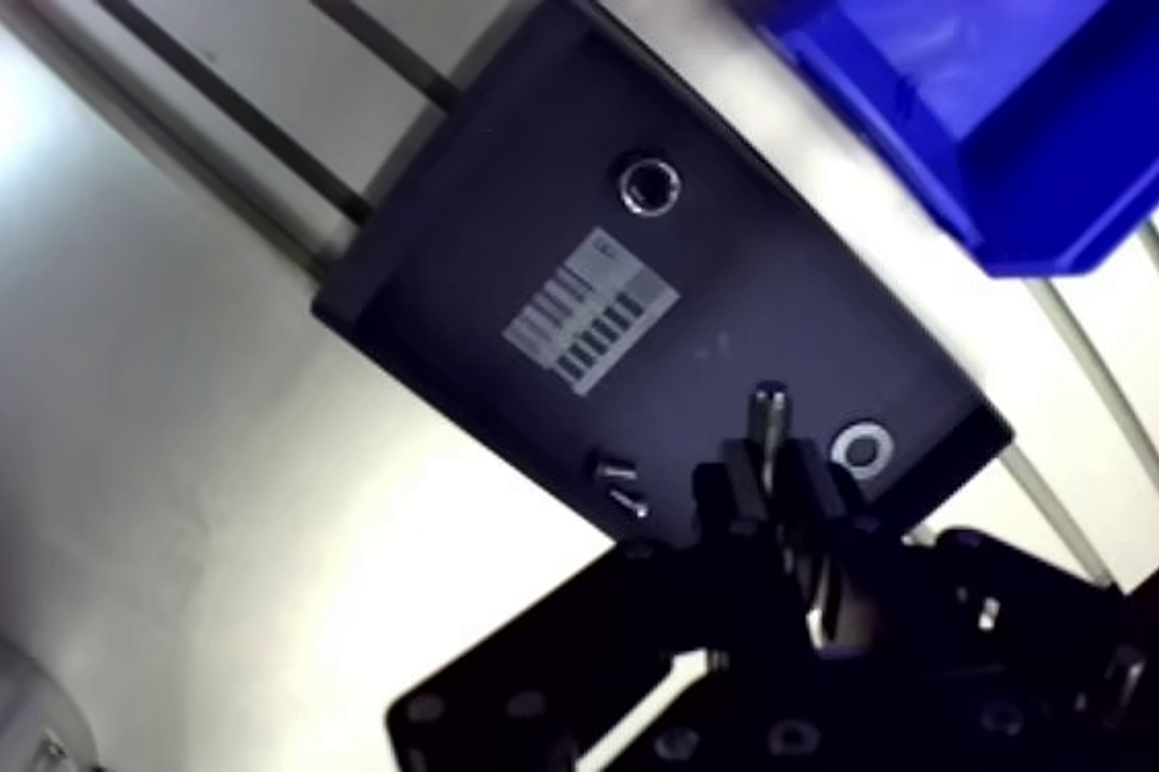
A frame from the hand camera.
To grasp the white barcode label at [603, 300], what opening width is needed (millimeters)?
roughly 35 millimeters
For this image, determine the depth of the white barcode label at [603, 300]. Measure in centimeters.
Looks like 25.9 centimeters.
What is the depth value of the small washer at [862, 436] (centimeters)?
Roughly 27.8 centimeters.
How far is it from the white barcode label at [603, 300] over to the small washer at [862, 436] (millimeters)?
It comes to 105 millimeters.
